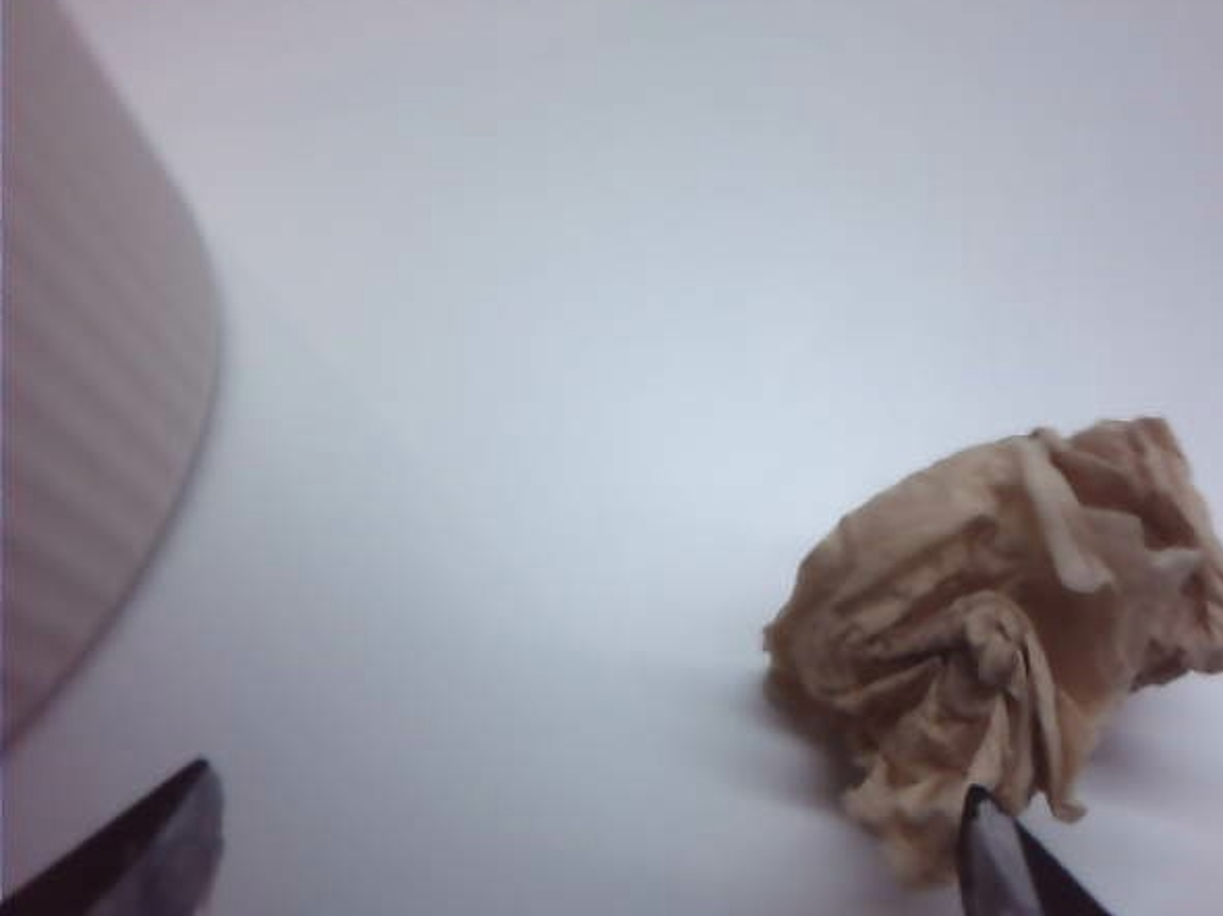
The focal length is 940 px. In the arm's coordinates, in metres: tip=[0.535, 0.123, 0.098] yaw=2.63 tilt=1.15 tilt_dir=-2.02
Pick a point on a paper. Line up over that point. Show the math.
Paper: at (979, 614)
Going straight down, the gripper lands at: (678, 877)
Gap right in the picture ≈ 0.045 m
Gap up in the picture ≈ 0.023 m
Picture right, in the arm's axes = (cos(yaw), sin(yaw)) = (cos(2.63), sin(2.63)) = (-0.872, 0.490)
Picture up, in the arm's axes = (-sin(yaw), cos(yaw)) = (-0.490, -0.872)
Move = gap right × picture right + gap up × picture up = 0.045 × (-0.872, 0.490) + 0.023 × (-0.490, -0.872) = (-0.051, 0.002) m
Goal = tip + move = (0.535, 0.123) + (-0.051, 0.002) = (0.484, 0.125) m
Distance to move = √((-0.051)² + 0.002²) = 0.051 m
Lined up before the move (within 0.02 m)? 0.051 ≥ 0.02, so no
